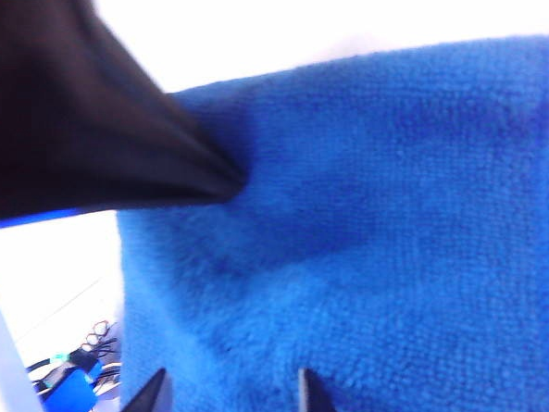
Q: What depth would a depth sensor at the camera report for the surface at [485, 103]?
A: 4.3 inches
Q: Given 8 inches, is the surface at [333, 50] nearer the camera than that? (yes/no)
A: Yes
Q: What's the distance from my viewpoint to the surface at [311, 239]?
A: 5.1 inches
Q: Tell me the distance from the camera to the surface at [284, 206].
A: 5.2 inches
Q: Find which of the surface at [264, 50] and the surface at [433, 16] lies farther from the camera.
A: The surface at [264, 50]
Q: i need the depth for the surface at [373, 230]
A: 4.8 inches
